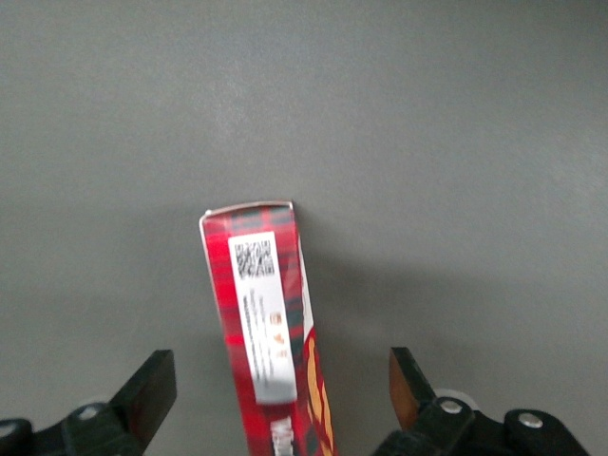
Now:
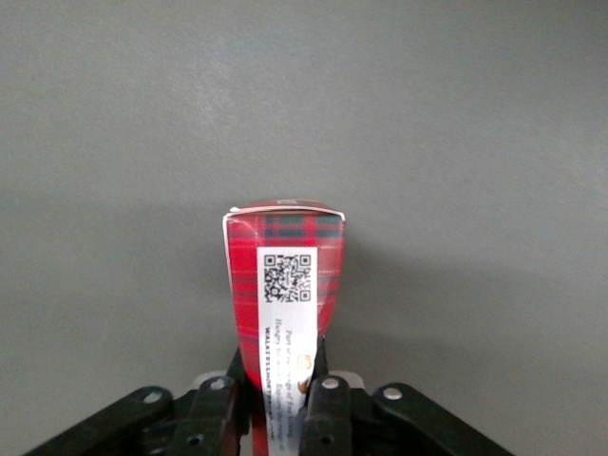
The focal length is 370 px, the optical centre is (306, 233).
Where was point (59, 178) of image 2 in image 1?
[94, 187]
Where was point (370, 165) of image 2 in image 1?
[371, 172]
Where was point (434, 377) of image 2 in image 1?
[432, 364]
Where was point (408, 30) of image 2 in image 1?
[402, 52]
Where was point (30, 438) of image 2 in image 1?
hidden
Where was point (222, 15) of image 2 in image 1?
[238, 42]
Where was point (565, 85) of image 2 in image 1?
[546, 98]
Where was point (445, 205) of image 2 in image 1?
[439, 207]
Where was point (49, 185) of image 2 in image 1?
[86, 194]
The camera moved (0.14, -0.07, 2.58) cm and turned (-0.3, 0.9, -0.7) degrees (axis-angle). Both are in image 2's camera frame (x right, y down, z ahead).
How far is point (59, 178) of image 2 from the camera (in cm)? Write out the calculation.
Match in image 1: (94, 187)
Lens distortion: small
Corrected for the turn = (94, 187) rotated by (0.3, -0.9, 0.7) degrees = (87, 182)
Parallax in x = 87 − 59 = 28 px
Pixels from centre = 87 − 306 = -219 px
Depth = (focal length × move right − pixels from centre × move ahead) / parallax = (370 × 0.14 − (-219) × 2.58) / 28 = (51.8 − (-565.02)) / 28 = 616.82 / 28 = 22.0 cm
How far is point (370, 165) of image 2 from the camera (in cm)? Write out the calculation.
Match in image 1: (371, 172)
Lens distortion: small
Corrected for the turn = (371, 172) rotated by (0.3, -0.9, 0.7) degrees = (366, 171)
Parallax in y = 171 − 165 = 6 px, too small to triangulate
Depth ≈ 22.0 cm
